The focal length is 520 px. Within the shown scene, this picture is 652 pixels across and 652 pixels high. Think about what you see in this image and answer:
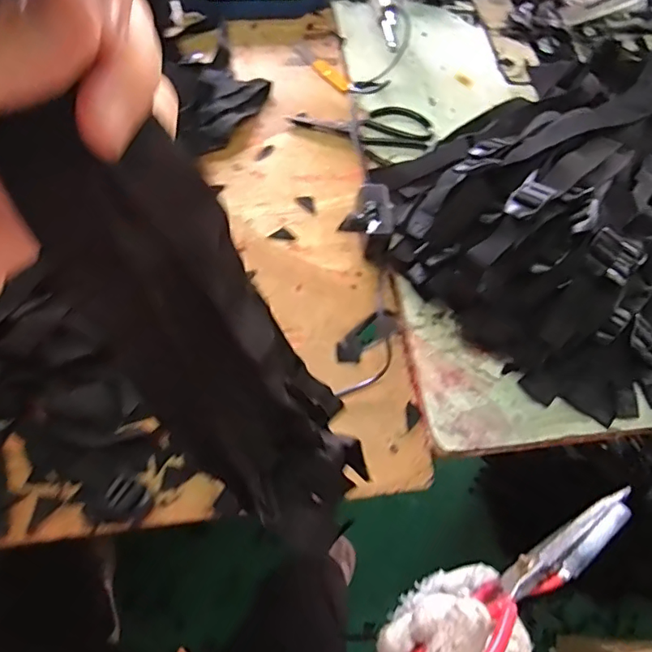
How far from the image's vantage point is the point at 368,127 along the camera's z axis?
648mm

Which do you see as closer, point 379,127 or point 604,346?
point 604,346

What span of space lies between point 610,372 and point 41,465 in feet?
1.828

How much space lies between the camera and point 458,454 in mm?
506

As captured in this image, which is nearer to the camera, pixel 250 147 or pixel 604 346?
pixel 604 346

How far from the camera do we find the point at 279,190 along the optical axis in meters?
0.616

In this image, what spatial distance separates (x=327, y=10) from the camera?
73.1 centimetres

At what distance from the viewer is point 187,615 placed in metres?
1.072

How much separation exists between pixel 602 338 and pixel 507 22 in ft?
1.705

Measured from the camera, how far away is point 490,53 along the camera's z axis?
2.403ft

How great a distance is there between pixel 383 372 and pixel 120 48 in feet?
1.408

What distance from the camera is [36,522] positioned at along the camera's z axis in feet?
1.503

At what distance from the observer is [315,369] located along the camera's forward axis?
533mm

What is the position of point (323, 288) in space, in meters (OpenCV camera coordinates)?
(-0.003, -0.042, 0.570)

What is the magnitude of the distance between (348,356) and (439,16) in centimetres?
55.6

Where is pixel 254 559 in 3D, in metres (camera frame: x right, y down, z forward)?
(-0.152, 0.491, 1.110)

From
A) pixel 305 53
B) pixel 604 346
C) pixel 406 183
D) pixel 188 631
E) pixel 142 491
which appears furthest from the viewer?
pixel 188 631

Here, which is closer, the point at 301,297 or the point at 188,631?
the point at 301,297

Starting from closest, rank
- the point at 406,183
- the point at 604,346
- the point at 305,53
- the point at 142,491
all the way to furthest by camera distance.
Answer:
the point at 142,491
the point at 604,346
the point at 406,183
the point at 305,53

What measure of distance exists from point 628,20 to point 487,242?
548 millimetres

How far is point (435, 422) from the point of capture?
1.682ft

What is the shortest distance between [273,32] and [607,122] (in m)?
0.461

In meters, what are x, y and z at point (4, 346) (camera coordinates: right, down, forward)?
(-0.293, 0.019, 0.463)
